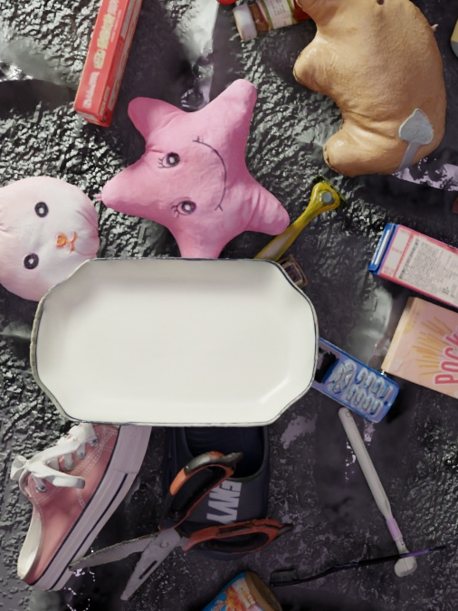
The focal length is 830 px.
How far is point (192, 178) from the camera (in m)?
0.771
